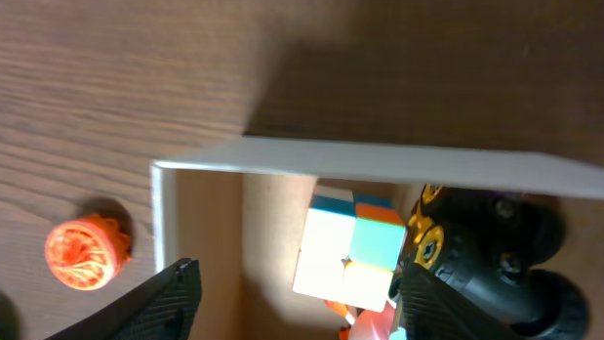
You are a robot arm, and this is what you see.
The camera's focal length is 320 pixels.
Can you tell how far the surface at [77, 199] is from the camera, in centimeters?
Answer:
23.7 cm
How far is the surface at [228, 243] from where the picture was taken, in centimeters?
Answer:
19.5 cm
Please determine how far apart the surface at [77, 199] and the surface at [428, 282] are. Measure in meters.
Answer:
0.256 m
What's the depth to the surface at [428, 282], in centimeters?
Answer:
8.4 cm
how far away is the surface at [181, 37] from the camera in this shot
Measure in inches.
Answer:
8.0 in
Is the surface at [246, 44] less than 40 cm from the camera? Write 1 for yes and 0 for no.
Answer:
1
